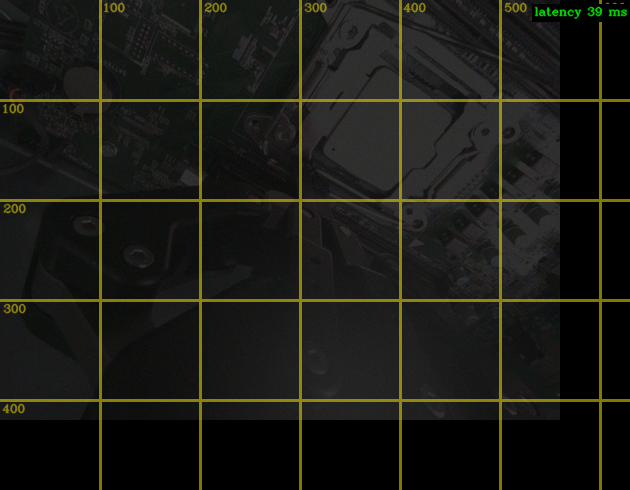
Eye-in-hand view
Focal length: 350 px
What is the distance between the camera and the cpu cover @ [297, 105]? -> 140 mm
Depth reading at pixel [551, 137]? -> 148 mm
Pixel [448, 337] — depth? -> 95 mm
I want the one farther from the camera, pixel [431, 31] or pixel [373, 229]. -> pixel [373, 229]
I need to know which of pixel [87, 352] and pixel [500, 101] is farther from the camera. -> pixel [500, 101]
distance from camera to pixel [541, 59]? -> 131 mm
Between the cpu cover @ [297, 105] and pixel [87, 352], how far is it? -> 111 mm
